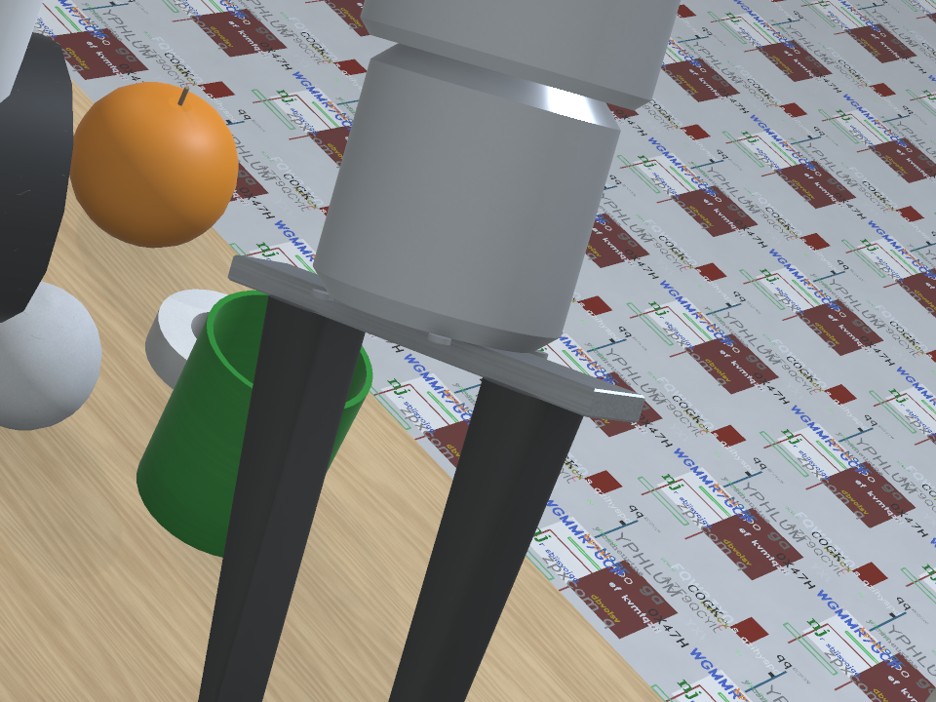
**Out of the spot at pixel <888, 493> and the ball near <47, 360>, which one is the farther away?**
spot at pixel <888, 493>

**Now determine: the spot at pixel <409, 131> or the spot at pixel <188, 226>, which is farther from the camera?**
spot at pixel <188, 226>

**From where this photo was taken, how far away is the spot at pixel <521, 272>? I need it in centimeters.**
55.2

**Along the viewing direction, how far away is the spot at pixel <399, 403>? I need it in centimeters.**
269.3

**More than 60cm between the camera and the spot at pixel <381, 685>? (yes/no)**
Yes.

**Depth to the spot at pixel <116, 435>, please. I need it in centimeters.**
122.2

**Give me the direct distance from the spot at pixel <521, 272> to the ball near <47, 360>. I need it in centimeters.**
63.3

